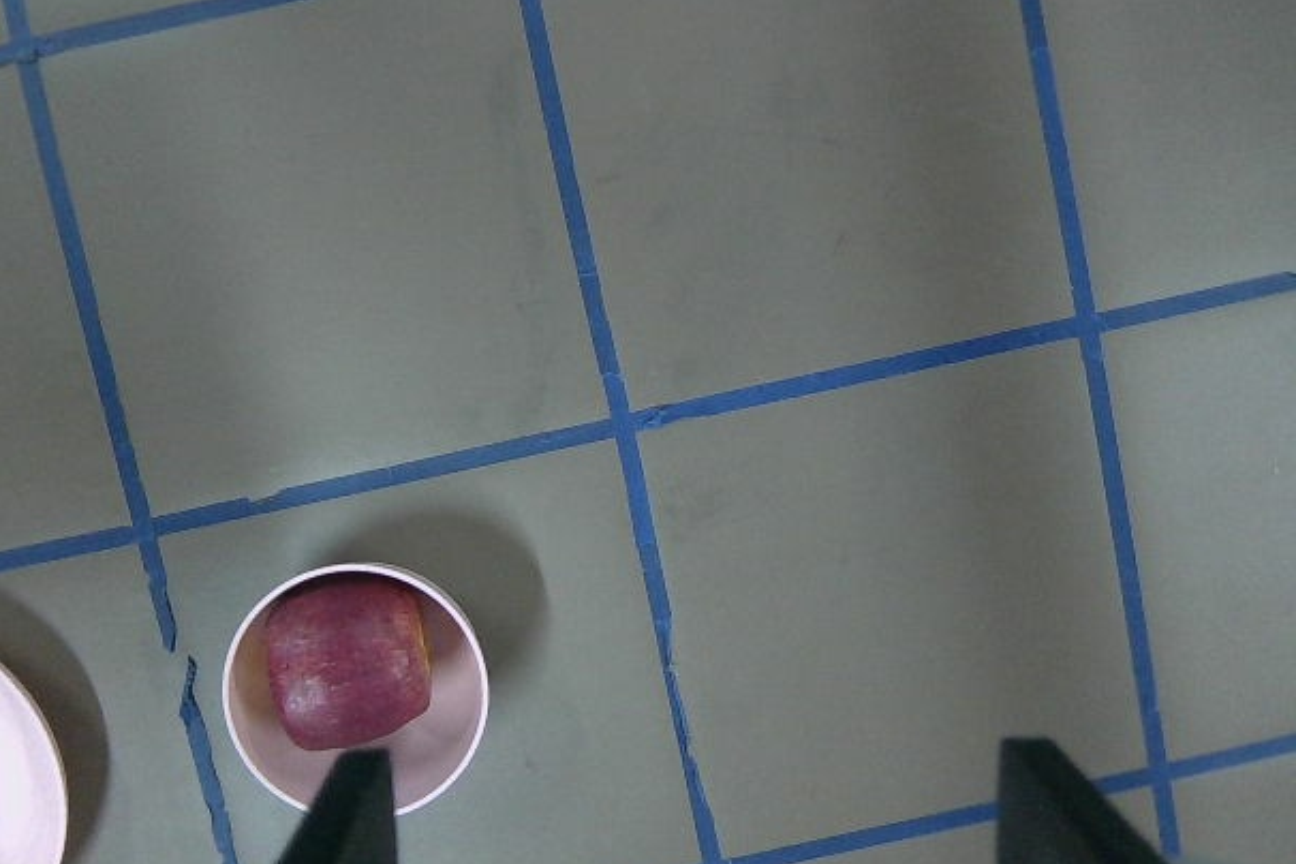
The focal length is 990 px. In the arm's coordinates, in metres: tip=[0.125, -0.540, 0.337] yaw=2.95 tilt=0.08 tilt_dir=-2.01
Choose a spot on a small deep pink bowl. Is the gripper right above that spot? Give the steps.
Small deep pink bowl: pixel (433, 749)
Where the gripper would land: (633, 509)
Offset right in the picture ~ -0.099 m
Offset up in the picture ~ -0.112 m
Picture right, in the arm's axes = (cos(yaw), sin(yaw)) = (cos(2.95), sin(2.95)) = (-0.982, 0.190)
Picture up, in the arm's axes = (-sin(yaw), cos(yaw)) = (-0.190, -0.982)
Move = offset right * picture right + offset up * picture up = -0.099 * (-0.982, 0.190) + (-0.112) * (-0.190, -0.982) = (0.118, 0.091) m
Goal = tip + move = (0.125, -0.540) + (0.118, 0.091) = (0.243, -0.449) m
Distance to move = sqrt(0.118**2 + 0.091**2) = 0.149 m
Lined up (within 0.02 m)? 0.149 >= 0.02, so no
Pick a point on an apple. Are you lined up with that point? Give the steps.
Apple: pixel (343, 636)
Where the gripper would land: (633, 509)
Offset right in the picture ~ -0.131 m
Offset up in the picture ~ -0.047 m
Picture right, in the arm's axes = (cos(yaw), sin(yaw)) = (cos(2.95), sin(2.95)) = (-0.982, 0.190)
Picture up, in the arm's axes = (-sin(yaw), cos(yaw)) = (-0.190, -0.982)
Move = offset right * picture right + offset up * picture up = -0.131 * (-0.982, 0.190) + (-0.047) * (-0.190, -0.982) = (0.138, 0.021) m
Goal = tip + move = (0.125, -0.540) + (0.138, 0.021) = (0.263, -0.519) m
Distance to move = sqrt(0.138**2 + 0.021**2) = 0.140 m
Lined up (within 0.02 m)? 0.140 >= 0.02, so no
